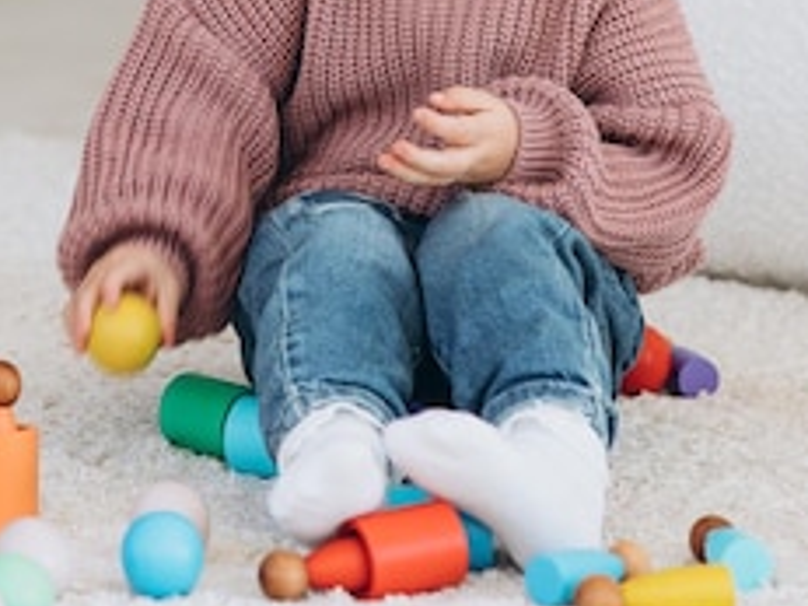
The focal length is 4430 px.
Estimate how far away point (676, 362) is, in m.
2.86
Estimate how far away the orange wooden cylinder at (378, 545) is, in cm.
240.3
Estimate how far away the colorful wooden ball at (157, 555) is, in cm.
239.5
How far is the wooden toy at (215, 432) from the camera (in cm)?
270.1
